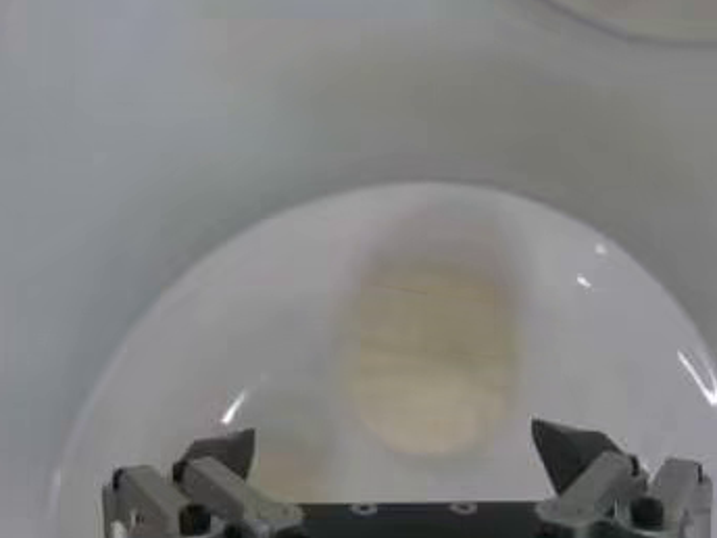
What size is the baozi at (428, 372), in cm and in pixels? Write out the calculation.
Physical span ≈ 8.5 cm
Edge pixels: (428, 265), (428, 453)
Span in pixels = 453 − 265 = 188 px
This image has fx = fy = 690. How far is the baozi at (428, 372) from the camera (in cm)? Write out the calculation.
Distance = focal length × physical span / span in pixels = 690 × 8.5 / 188 = 31.2 cm
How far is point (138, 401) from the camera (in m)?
0.281
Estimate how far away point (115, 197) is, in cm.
29.5
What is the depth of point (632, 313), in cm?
31.7
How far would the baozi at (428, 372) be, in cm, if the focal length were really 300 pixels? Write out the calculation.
Distance = focal length × physical span / span in pixels = 300 × 8.5 / 188 = 13.6 cm
